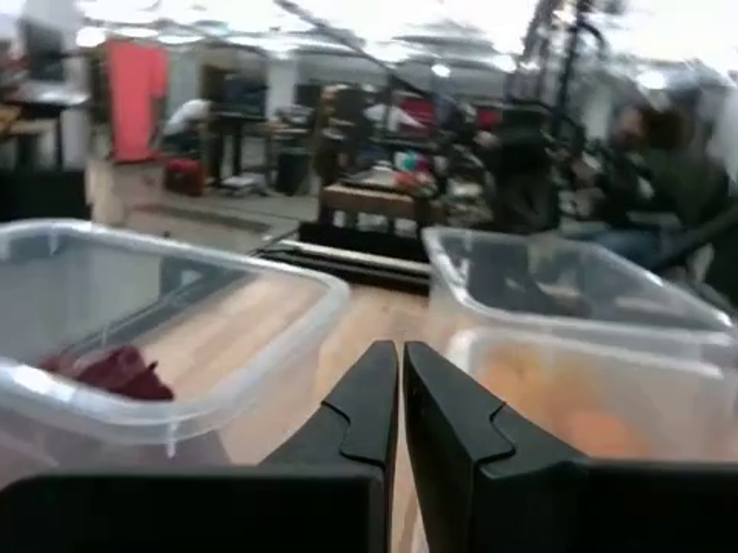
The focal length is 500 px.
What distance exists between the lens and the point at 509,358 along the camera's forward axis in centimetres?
25.8

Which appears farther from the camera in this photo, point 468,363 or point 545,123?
point 545,123

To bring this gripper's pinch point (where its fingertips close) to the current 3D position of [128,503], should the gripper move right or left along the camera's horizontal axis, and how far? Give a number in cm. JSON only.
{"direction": "left", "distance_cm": 2.5}

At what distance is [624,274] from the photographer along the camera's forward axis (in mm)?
446

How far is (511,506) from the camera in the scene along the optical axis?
0.050 m

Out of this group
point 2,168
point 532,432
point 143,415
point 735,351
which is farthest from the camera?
point 2,168

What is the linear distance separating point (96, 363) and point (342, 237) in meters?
1.570

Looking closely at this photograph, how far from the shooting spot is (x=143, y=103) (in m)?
4.775

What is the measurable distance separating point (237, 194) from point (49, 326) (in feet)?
18.073

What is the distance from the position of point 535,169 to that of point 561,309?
15.4cm

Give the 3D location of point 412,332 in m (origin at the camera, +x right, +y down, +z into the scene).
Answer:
(0.056, 0.072, 0.637)

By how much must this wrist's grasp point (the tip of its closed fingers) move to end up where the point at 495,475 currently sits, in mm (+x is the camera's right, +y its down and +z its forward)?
(6, 2, -54)

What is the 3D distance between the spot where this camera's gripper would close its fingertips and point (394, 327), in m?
0.534

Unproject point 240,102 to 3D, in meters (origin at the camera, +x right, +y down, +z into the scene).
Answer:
(-1.343, -1.825, 5.181)

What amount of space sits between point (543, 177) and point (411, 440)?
1.657 feet

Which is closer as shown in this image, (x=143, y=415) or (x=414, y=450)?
(x=414, y=450)

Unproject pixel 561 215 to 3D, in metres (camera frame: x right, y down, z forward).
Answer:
(0.210, -0.066, 0.545)

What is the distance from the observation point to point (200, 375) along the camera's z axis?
474 millimetres

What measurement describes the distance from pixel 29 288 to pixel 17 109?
12.809 feet

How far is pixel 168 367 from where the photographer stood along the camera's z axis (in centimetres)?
48.3

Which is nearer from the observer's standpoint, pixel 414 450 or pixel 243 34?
pixel 414 450

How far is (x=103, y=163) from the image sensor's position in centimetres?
442.4

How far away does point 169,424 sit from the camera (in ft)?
0.519

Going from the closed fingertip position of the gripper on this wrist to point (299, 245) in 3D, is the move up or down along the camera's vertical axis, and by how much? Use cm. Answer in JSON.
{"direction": "up", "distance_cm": 7.9}

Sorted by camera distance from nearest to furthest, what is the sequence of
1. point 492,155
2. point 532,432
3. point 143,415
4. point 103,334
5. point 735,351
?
point 532,432
point 143,415
point 735,351
point 103,334
point 492,155

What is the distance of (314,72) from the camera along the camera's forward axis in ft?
16.193

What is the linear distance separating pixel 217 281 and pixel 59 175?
3.647 metres
